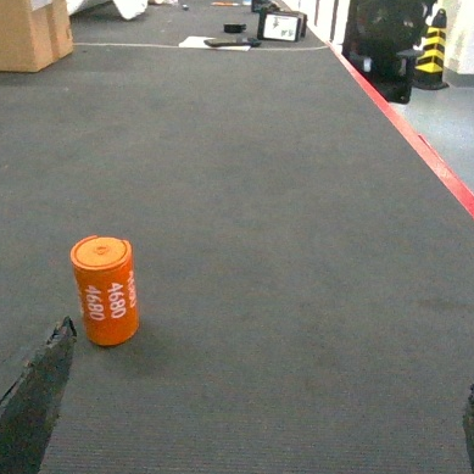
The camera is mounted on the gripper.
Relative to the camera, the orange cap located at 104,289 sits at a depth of 373 millimeters.
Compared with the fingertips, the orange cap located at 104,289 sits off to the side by 95 millimeters to the left.
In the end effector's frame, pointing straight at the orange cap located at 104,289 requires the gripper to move down.
